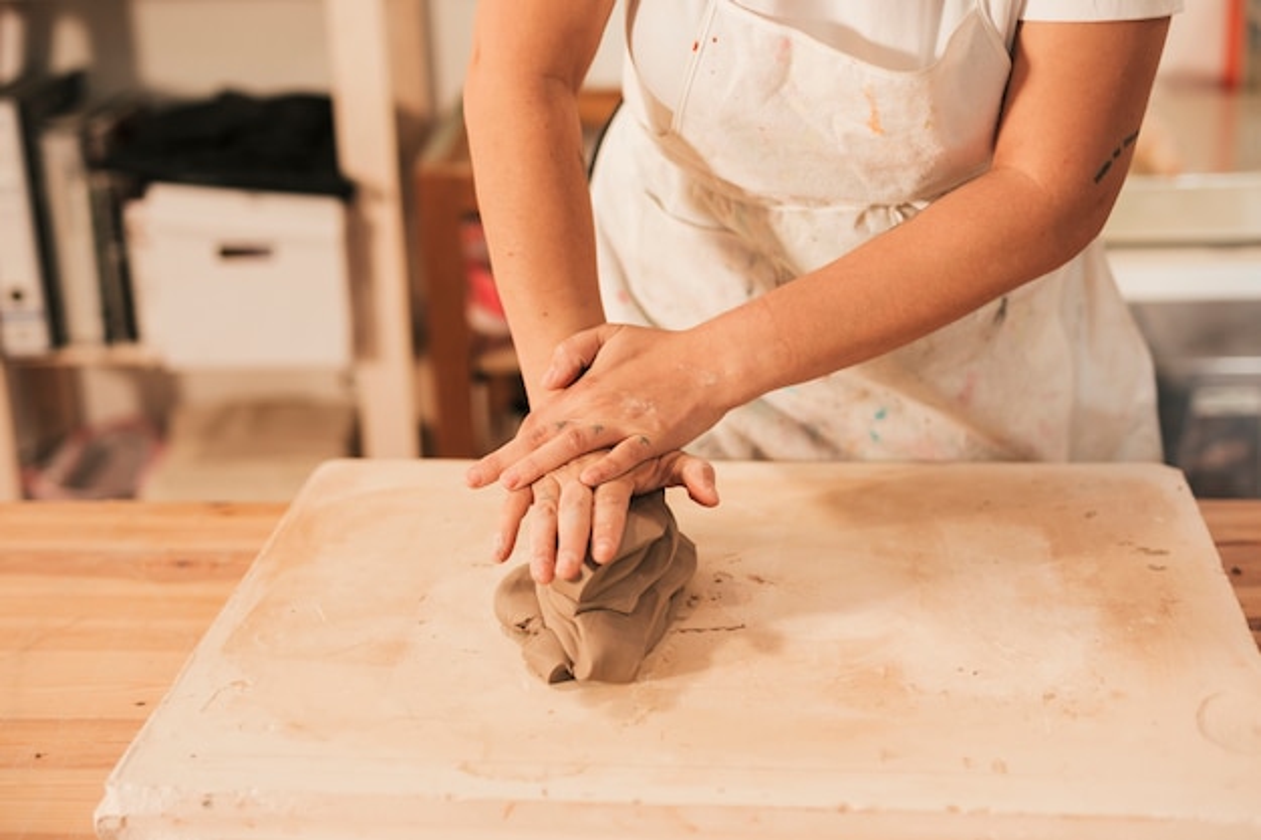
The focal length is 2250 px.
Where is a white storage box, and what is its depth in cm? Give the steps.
Location: (240, 276)
Opposite edges: (127, 246), (349, 305)
Size in pixels = sqrt((349 - 127)^2 + (305 - 246)^2) = 230 px
True size ≈ 34.0 cm
Distance from the camera = focal length * true size / size in pixels = 2250 * 34.0 / 230 = 332.6 cm
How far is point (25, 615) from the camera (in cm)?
216.2
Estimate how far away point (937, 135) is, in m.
2.124
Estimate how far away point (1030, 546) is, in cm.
210.3
